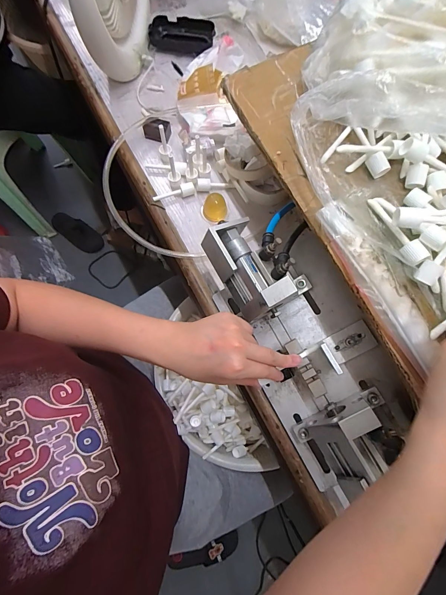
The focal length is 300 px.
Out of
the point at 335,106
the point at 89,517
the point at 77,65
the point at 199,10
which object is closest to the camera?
the point at 89,517

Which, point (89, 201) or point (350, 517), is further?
point (89, 201)

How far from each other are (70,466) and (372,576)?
0.736ft

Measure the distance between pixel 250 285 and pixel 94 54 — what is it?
0.454m

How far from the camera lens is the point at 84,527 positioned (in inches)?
8.21

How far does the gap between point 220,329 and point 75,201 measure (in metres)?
1.272

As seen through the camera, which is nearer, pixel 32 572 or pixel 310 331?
pixel 32 572

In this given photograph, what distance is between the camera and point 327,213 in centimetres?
30.7

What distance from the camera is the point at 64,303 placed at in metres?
0.335

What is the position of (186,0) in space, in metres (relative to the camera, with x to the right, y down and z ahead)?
(-0.069, -0.563, 0.584)

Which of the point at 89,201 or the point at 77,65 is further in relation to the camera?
the point at 89,201

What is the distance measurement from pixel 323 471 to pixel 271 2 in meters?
0.718

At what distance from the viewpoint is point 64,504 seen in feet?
0.694

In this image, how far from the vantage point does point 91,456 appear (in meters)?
0.246

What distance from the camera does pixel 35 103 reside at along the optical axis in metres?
0.774

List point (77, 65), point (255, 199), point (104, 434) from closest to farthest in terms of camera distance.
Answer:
point (104, 434), point (255, 199), point (77, 65)

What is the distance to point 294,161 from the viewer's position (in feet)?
1.118

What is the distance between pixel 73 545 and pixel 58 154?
146.7 cm

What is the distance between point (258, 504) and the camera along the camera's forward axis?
1.818ft

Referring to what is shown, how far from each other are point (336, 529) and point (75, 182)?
148.0cm

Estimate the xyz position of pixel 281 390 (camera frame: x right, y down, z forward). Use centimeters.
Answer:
(7.6, 12.0, 38.5)

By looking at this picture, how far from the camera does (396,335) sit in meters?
0.277

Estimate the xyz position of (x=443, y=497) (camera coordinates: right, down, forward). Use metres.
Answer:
(0.136, 0.124, 0.182)
